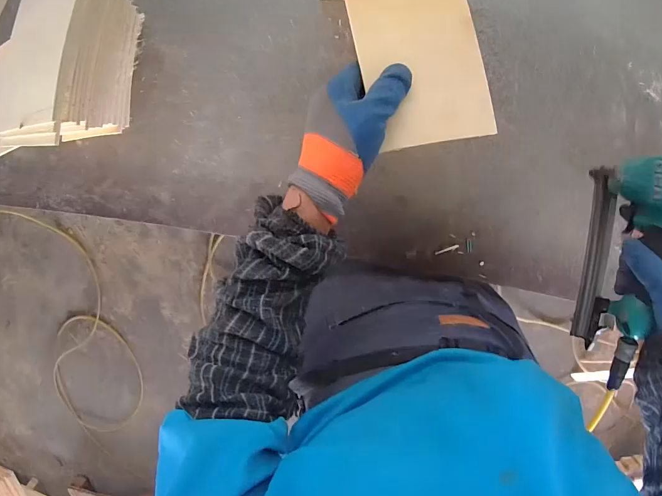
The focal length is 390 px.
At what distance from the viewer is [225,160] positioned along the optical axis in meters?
0.54

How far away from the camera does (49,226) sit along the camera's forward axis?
1411 millimetres

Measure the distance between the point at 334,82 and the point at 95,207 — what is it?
0.48 m

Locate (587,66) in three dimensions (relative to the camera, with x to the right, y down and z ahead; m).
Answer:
(0.407, -0.326, 0.493)

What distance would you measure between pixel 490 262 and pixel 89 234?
4.933 ft

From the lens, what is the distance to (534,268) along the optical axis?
0.57 meters

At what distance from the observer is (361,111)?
31.0cm

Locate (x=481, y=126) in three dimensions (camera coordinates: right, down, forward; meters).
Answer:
(0.137, -0.119, 0.333)

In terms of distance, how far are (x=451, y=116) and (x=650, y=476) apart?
0.46m

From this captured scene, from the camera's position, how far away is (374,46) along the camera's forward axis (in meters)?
0.33

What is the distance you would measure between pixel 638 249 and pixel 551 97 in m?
0.33

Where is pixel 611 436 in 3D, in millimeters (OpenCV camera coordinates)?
(1522, 1014, 1518)

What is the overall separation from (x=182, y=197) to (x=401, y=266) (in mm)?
354

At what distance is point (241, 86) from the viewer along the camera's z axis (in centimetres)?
51.1

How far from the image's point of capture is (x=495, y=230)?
21.78 inches

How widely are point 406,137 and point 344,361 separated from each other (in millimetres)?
244

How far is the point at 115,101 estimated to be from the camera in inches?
18.10

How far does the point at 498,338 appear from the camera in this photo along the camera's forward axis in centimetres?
38.8
